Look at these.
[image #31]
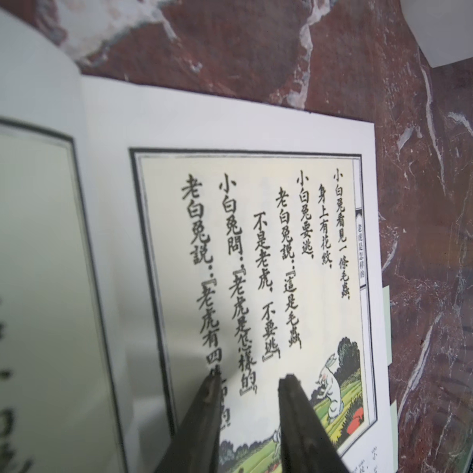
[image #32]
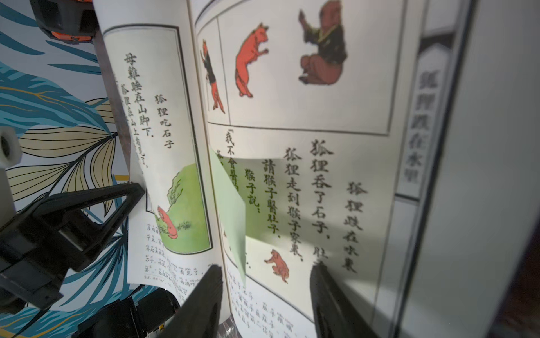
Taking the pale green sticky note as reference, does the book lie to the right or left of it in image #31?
Left

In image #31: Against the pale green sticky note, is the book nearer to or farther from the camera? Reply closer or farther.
Closer

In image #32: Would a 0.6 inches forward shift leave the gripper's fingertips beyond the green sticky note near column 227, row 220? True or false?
False

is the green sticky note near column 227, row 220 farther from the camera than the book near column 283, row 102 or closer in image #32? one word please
Farther

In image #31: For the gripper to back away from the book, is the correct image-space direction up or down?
Down

